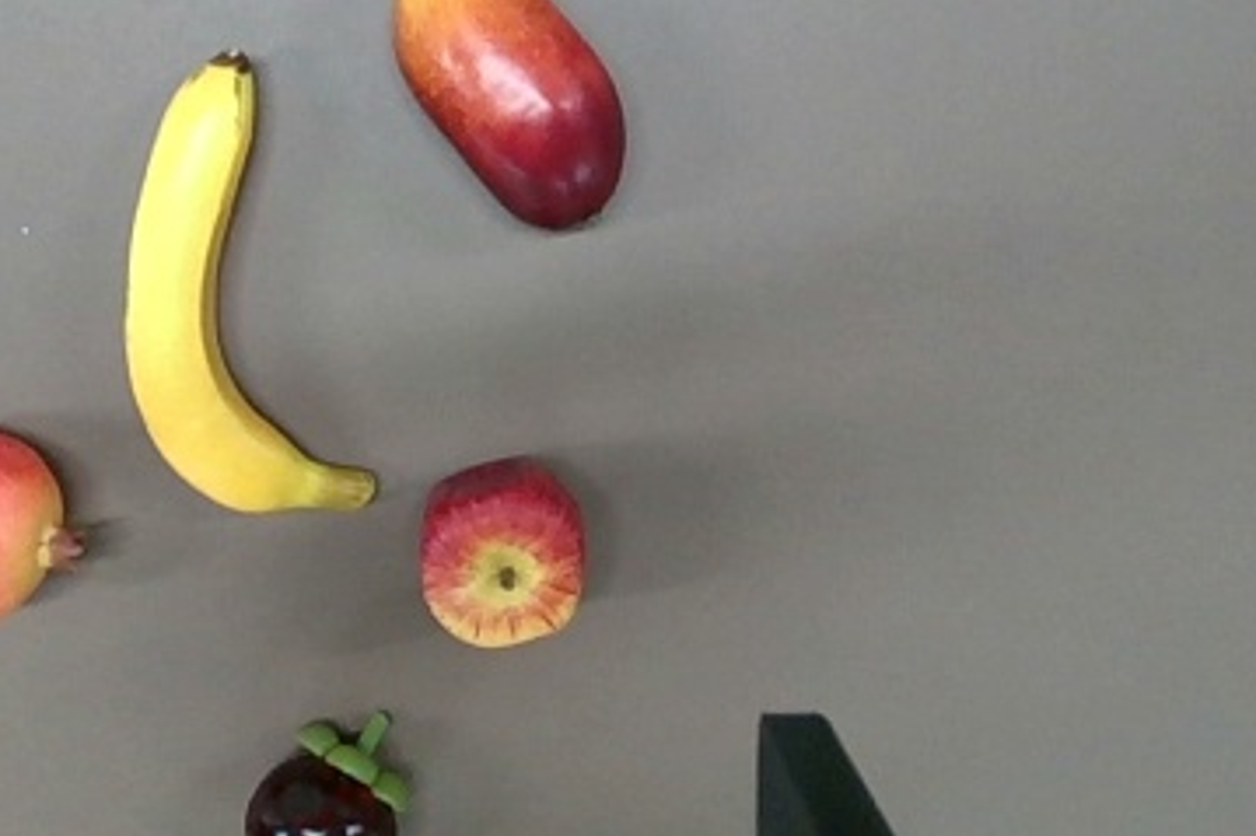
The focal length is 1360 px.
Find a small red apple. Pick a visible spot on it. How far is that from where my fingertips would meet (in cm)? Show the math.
Where the fingertips would meet: at (366, 751), depth: about 16.4 cm
Small red apple: at (498, 547), depth: about 50.6 cm
Ahead = object depth - fingertip depth = 50.6 - 16.4 = 34.2 cm
Right of the fingertips: about 2.8 cm
Down from the fingertips: about 5.3 cm
Straight-line distance = sqrt(ahead^2 + right^2 + down^2) = sqrt(34.2^2 + 2.8^2 + 5.3^2) = 34.7 cm
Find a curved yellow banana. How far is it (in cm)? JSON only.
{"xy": [218, 442], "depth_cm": 53.4}
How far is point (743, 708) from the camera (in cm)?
57.4
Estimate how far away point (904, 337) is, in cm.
55.2
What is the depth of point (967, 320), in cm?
55.0
